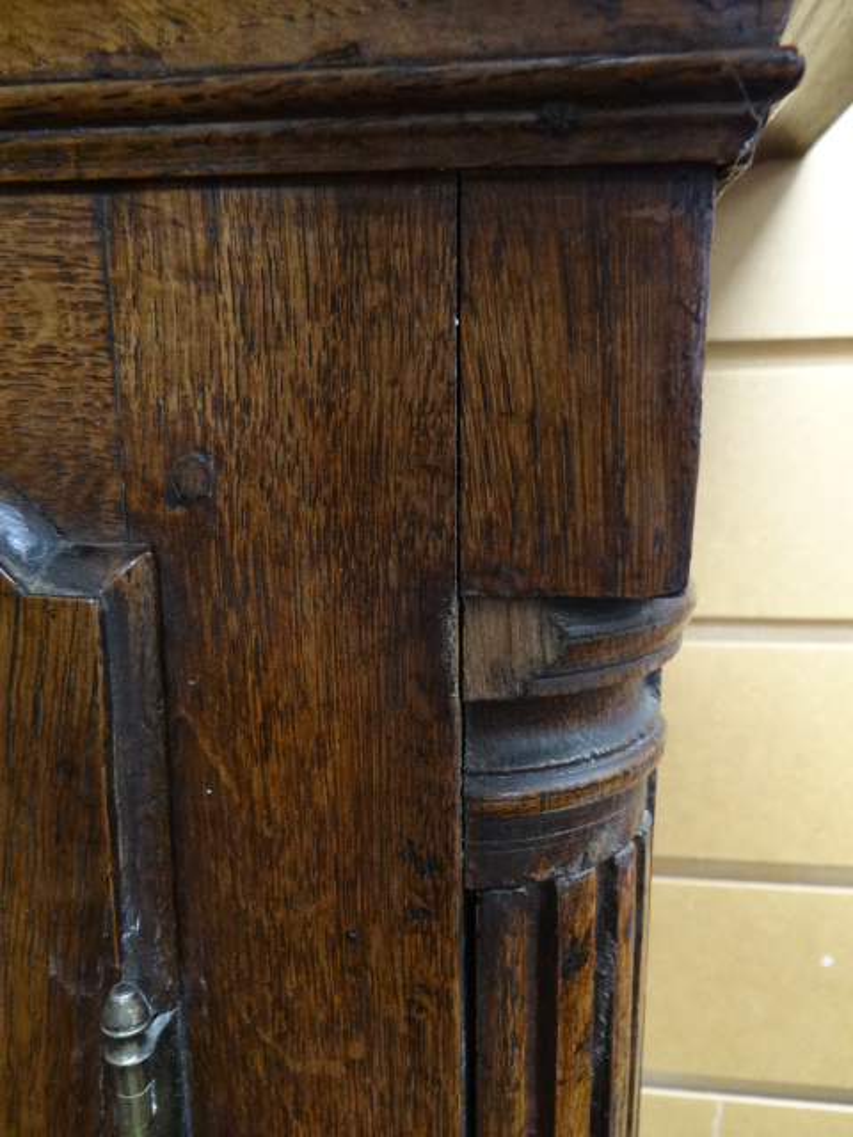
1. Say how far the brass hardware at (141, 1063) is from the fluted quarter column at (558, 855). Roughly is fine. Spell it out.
eleven centimetres
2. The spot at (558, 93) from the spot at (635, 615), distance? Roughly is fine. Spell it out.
twelve centimetres
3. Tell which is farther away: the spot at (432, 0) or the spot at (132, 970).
the spot at (132, 970)
